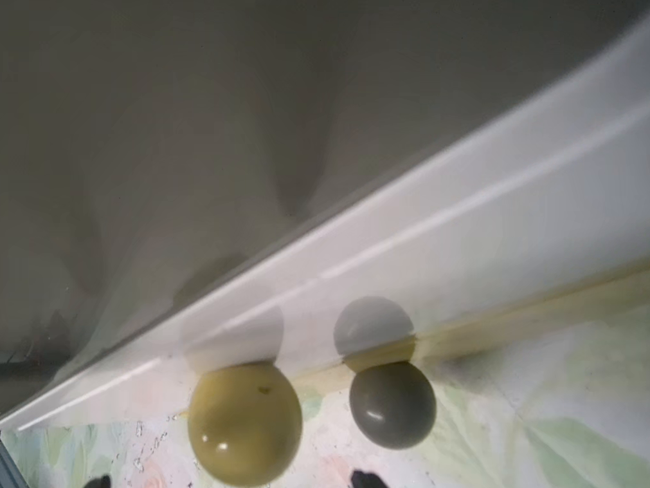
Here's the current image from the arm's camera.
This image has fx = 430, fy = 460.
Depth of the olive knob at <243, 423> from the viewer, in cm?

It's about 10.4 centimetres away.

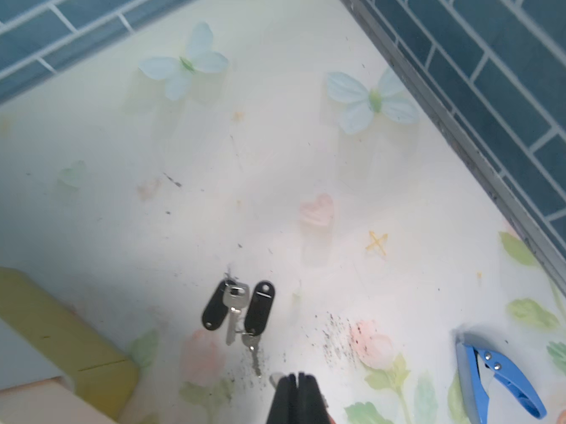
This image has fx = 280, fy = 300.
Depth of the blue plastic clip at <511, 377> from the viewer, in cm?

It's about 21.9 centimetres away.

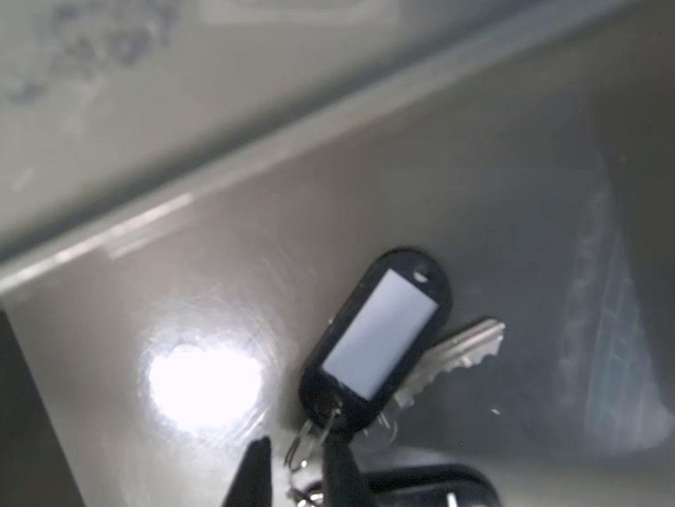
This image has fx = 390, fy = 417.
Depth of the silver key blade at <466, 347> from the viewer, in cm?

It's about 10.9 centimetres away.

